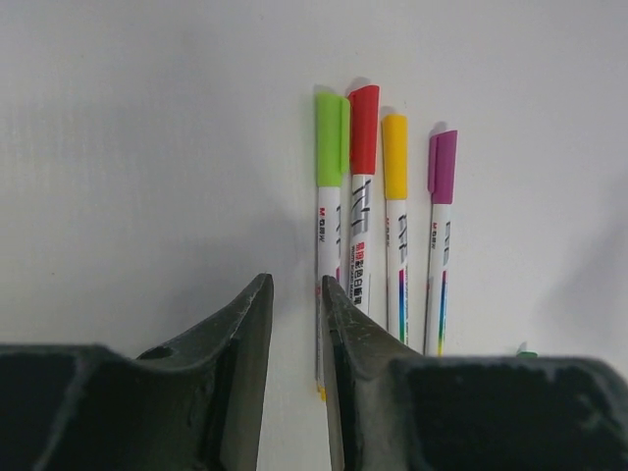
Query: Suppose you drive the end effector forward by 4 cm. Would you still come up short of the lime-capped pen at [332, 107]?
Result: Yes.
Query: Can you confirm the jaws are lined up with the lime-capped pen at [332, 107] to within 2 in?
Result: Yes.
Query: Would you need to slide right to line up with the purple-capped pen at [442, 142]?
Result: Yes.
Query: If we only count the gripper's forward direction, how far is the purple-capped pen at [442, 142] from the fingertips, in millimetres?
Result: Approximately 96 mm.
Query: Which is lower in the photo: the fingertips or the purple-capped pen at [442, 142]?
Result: The fingertips.
